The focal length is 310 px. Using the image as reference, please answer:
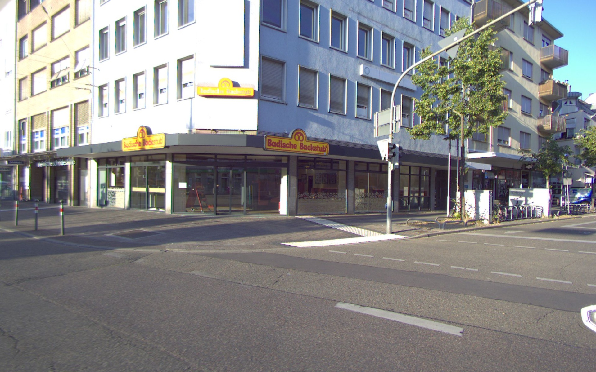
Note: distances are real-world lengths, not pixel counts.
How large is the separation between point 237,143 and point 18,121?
83.3ft

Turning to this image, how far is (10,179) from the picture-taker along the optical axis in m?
25.3

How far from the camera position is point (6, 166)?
23576 millimetres

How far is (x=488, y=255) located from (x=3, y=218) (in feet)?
61.6

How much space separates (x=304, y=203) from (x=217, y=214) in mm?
4010

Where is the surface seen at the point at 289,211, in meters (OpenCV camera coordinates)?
(-0.51, 1.03, 13.86)

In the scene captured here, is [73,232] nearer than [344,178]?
Yes

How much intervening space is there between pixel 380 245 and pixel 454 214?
8.82 metres

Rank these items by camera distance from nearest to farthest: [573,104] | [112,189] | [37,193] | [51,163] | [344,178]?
[344,178] < [112,189] < [51,163] < [37,193] < [573,104]

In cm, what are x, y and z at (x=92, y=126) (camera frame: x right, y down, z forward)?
(-1198, -340, 1760)

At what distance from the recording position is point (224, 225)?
1084 cm

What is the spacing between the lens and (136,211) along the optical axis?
14797mm

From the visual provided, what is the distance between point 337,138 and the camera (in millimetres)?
15343

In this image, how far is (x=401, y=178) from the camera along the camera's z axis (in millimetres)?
21333

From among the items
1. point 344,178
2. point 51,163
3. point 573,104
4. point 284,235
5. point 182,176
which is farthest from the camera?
point 573,104

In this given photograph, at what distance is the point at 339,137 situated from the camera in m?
15.4

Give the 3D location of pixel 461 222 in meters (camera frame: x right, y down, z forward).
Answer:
(6.88, 1.40, 13.04)

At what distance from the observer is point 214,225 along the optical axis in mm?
10783

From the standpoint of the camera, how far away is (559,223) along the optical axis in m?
13.6

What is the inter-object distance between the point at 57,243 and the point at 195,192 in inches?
266

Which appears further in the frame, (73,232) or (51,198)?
(51,198)

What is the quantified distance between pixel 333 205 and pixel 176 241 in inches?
347

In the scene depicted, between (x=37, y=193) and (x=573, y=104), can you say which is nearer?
(x=37, y=193)
